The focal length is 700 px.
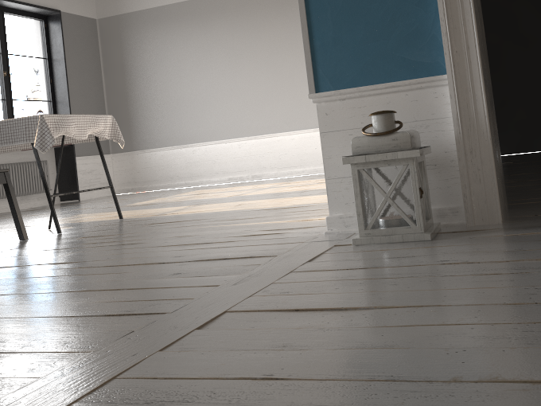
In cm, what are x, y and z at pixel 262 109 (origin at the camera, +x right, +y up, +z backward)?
(-10, 126, -947)

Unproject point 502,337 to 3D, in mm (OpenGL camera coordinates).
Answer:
(413, -238, -1290)

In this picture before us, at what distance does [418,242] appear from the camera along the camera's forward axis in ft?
8.20

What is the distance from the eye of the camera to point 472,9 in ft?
8.69

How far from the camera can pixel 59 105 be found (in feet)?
31.5

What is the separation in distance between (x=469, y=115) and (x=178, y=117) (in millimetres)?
7605

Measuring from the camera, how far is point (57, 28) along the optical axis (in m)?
9.46

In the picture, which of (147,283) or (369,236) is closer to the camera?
(147,283)

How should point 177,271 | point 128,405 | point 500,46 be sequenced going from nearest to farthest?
point 128,405 < point 177,271 < point 500,46

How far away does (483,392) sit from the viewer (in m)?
1.05

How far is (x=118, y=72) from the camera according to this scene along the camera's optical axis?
1024cm

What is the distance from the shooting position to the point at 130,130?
10.3 metres

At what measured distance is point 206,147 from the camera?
9.84m

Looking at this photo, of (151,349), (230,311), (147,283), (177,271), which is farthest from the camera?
(177,271)

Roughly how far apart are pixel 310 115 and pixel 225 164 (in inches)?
55.7

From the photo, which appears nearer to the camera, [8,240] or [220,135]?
[8,240]

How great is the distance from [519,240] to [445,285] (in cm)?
64

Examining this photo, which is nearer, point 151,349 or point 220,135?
point 151,349

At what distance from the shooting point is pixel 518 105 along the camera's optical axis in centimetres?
827

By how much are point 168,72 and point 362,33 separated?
7.42m

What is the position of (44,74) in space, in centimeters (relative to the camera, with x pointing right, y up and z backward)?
(-309, 176, -955)

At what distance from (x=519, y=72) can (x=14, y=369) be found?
7.81 meters

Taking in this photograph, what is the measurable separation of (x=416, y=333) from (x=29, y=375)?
0.76m
